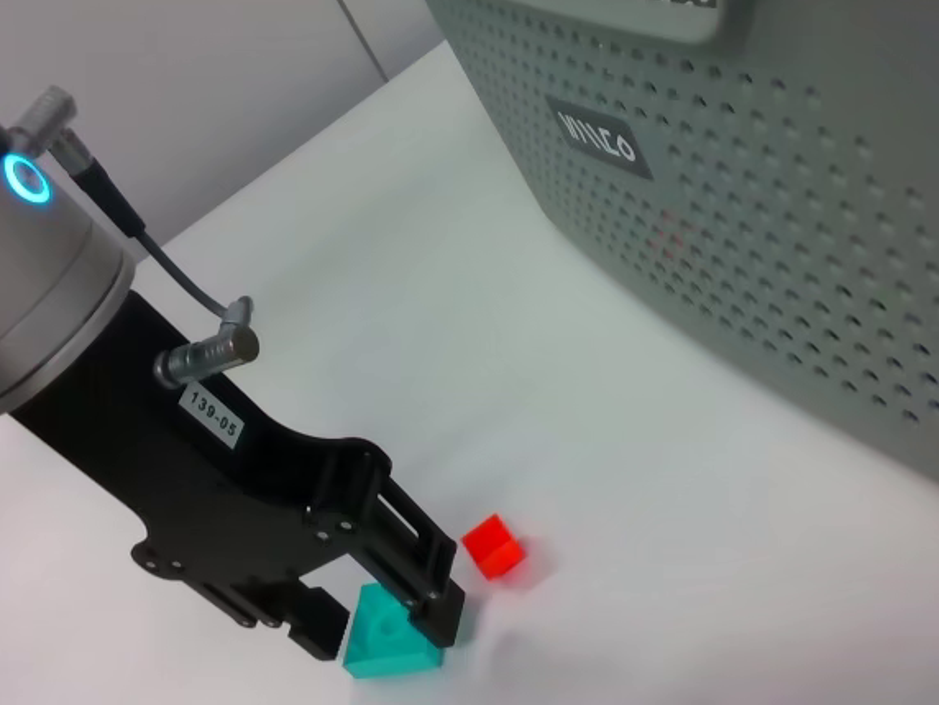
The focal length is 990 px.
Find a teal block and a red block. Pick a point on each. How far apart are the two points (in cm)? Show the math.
Teal block: pixel (384, 646), depth ≈ 32.5 cm
Red block: pixel (491, 544), depth ≈ 33.2 cm
Difference in the image plane ≈ 4.7 cm
Depth difference = 33.2 − 32.5 = 0.7 cm
Straight-line distance = √(difference in the image plane² + depth difference²) = √(4.7² + 0.7²) = 4.8 cm
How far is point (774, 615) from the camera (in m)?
0.28
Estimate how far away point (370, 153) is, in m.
0.65
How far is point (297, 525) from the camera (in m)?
0.27
